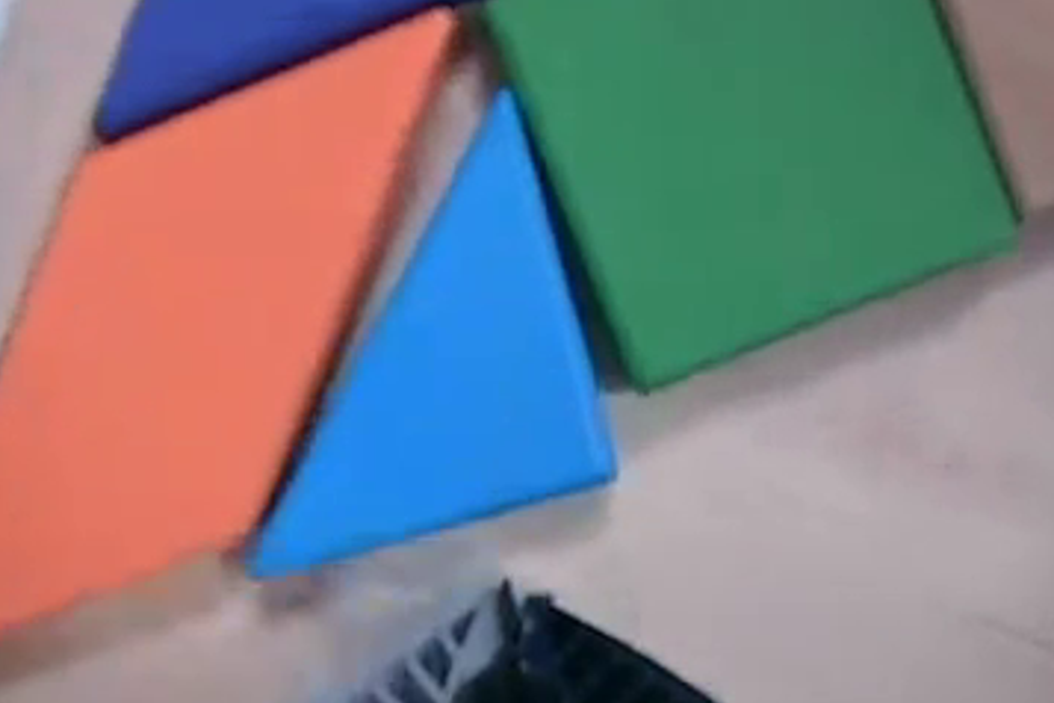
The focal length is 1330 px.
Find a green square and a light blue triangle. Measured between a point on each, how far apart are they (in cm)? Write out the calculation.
Green square: at (742, 81), depth ~ 12.6 cm
Light blue triangle: at (465, 415), depth ~ 12.8 cm
Difference in the image plane ~ 4.1 cm
Depth difference = 12.8 - 12.6 = 0.2 cm
Distance = sqrt(difference in the image plane**2 + depth difference**2) = sqrt(4.1**2 + 0.2**2) = 4.1 cm
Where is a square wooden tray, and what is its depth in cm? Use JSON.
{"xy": [969, 539], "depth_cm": 13.2}
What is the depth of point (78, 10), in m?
0.130
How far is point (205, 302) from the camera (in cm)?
13.1
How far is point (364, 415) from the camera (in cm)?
12.9
